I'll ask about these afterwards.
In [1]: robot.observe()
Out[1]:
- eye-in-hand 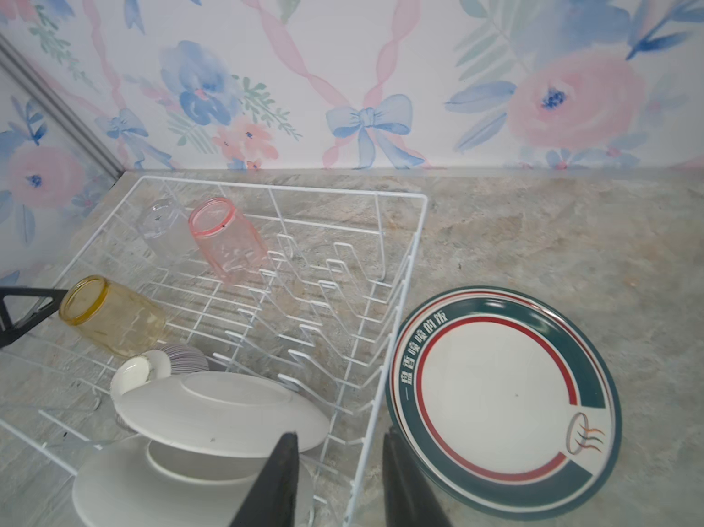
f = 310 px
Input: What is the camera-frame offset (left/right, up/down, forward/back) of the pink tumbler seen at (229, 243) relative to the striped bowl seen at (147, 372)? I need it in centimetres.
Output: right: 6.5; up: 13.5; forward: 6.4
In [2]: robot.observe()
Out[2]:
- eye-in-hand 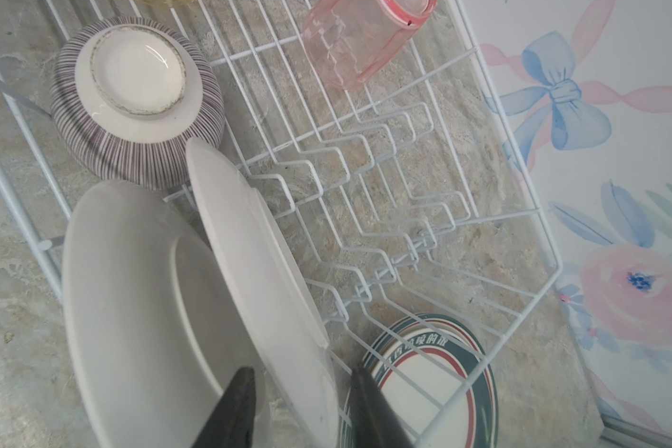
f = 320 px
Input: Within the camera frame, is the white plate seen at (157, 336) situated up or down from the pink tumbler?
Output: down
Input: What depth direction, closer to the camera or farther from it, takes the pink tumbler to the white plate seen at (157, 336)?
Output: closer
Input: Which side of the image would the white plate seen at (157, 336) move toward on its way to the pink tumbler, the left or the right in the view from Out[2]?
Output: right
